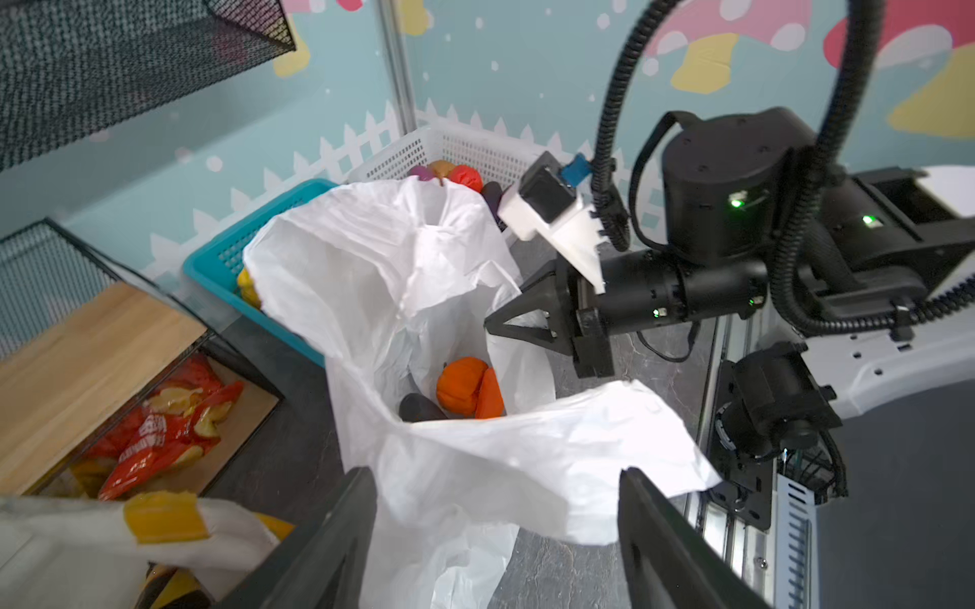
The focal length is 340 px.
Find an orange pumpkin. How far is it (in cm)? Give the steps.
Position in the image: (458, 385)
Edge pixels: (439, 378), (479, 389)
Span in pixels = √((479 − 439)² + (389 − 378)²) = 41 px
Actual span ≈ 5.5 cm
Depth = focal length × actual span ÷ span in pixels = 340 × 5.5 ÷ 41 = 45.6 cm
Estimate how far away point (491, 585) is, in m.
0.353
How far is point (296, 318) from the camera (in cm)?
19.9
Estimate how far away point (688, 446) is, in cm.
16.9
